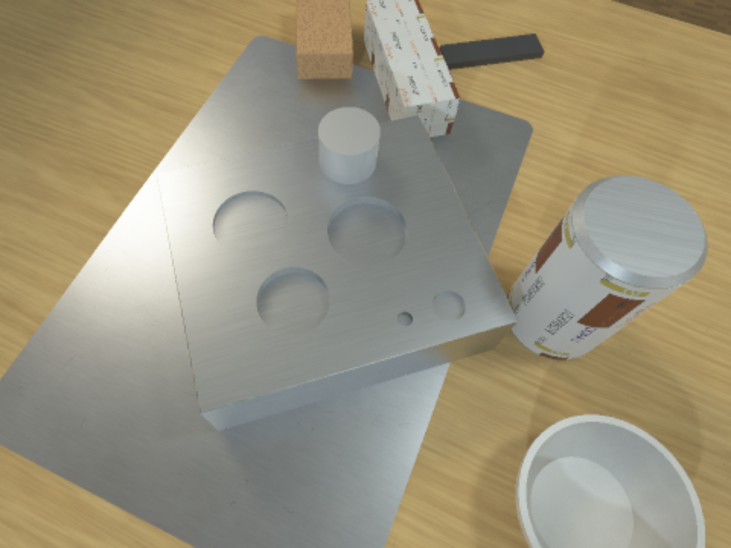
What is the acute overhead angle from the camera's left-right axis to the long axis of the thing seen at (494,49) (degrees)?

12

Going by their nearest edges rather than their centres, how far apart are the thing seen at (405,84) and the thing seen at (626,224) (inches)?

5.4

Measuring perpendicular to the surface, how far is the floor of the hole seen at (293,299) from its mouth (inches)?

0.3

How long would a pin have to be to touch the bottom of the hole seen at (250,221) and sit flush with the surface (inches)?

0.2

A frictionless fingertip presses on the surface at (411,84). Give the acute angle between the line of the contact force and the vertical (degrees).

0

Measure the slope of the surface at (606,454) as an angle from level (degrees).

60

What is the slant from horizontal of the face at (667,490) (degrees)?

72

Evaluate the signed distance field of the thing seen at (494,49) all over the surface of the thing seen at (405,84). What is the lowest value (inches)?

0.8

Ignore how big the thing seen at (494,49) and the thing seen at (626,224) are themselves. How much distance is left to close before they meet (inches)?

8.3

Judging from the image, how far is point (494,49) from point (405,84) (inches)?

5.0

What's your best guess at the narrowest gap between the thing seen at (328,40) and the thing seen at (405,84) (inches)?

0.5

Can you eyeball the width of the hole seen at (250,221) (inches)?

1.9

